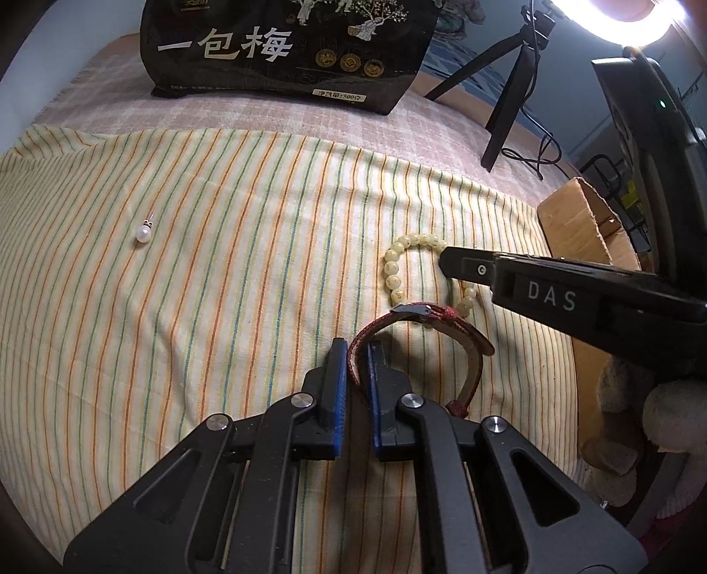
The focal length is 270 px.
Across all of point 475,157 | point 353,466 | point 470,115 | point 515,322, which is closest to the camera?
point 353,466

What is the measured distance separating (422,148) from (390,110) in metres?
0.052

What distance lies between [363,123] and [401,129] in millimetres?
37

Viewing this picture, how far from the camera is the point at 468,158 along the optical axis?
234mm

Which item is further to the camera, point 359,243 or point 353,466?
point 359,243

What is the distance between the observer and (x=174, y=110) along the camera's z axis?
0.477 feet

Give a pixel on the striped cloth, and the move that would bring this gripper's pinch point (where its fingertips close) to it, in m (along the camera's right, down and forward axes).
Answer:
(221, 273), offset (-0.060, -0.037, -0.017)

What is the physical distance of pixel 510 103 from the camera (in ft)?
0.667

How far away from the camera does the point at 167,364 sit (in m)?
0.090

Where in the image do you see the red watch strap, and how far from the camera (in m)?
(442, 326), 0.120 m

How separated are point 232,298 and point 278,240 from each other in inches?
1.45

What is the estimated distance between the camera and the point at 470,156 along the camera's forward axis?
9.48 inches

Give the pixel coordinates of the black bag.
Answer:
(287, 48)

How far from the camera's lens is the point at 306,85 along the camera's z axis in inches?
7.01

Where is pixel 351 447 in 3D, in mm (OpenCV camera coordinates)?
(-1, 73, 102)

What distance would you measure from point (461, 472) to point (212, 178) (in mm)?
167

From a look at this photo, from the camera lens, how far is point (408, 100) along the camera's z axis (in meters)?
0.251

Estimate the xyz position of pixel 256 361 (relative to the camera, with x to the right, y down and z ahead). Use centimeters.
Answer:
(-4.1, 3.4, 10.5)

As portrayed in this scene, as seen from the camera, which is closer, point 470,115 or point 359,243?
point 359,243

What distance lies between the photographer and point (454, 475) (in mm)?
47
